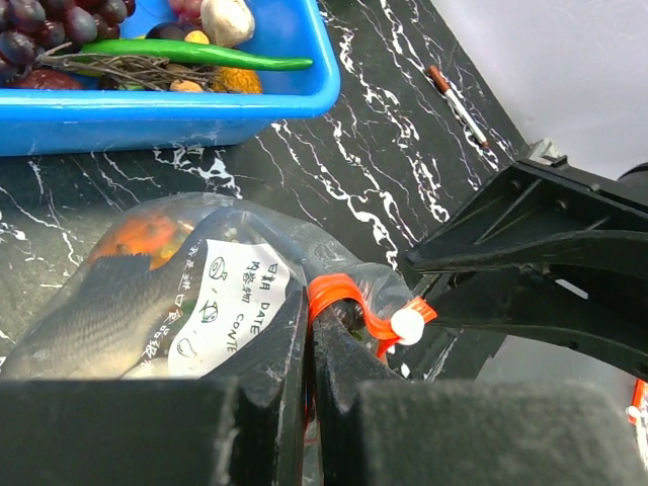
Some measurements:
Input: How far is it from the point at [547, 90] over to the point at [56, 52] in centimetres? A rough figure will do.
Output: About 69 centimetres.
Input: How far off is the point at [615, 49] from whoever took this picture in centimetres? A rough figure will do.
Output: About 63 centimetres.
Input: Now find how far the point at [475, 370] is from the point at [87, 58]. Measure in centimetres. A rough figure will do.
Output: About 51 centimetres.
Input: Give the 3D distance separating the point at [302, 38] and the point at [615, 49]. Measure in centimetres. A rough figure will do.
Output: About 51 centimetres.
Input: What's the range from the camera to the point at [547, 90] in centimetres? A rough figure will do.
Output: About 71 centimetres.
